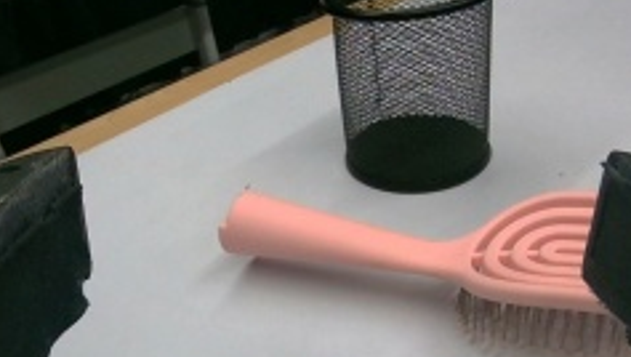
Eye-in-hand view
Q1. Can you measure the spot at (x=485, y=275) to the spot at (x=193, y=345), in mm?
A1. about 121 mm

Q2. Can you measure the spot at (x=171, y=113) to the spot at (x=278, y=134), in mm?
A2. about 109 mm

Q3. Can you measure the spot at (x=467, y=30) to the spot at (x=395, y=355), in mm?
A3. about 155 mm

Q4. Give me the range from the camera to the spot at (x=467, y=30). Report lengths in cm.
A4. about 27.9 cm

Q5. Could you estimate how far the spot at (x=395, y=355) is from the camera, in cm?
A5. about 22.0 cm

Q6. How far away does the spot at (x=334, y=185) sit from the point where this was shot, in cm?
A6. about 33.3 cm

